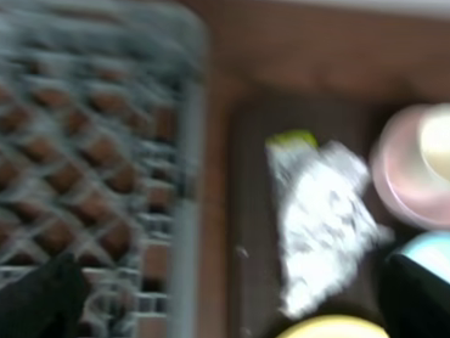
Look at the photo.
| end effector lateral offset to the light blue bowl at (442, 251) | right 20.8 cm |
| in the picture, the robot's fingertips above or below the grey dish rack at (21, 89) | below |
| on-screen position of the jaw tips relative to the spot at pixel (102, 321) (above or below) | above |
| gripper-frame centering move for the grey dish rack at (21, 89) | left 20.0 cm; down 5.3 cm |
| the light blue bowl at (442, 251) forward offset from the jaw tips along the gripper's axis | 22.3 cm |
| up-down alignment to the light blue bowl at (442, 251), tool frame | down 19.4 cm |
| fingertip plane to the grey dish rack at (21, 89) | 29.1 cm |
